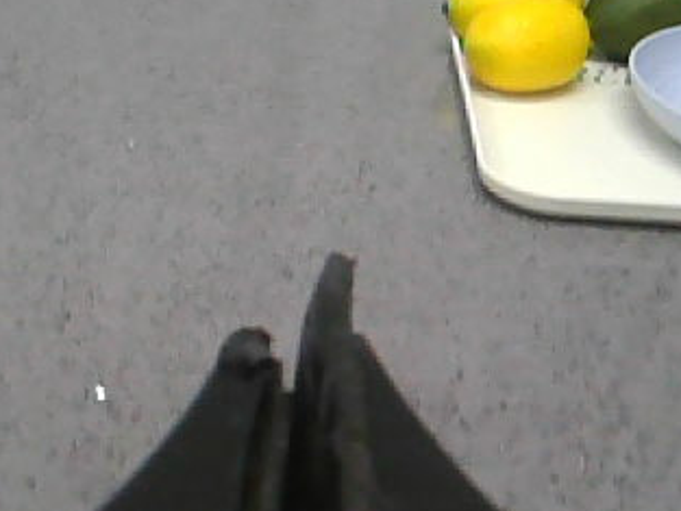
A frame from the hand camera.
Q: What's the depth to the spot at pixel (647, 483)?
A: 332 millimeters
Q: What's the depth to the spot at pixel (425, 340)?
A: 387 millimeters
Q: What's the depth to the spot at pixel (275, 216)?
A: 465 millimeters
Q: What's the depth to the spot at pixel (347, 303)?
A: 135 millimeters
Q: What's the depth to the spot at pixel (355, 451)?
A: 95 millimeters
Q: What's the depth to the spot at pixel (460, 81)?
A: 593 millimeters
